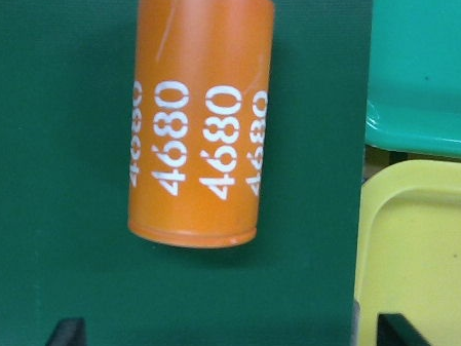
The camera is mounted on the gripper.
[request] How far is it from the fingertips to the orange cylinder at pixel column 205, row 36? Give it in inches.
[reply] I estimate 3.7 in.
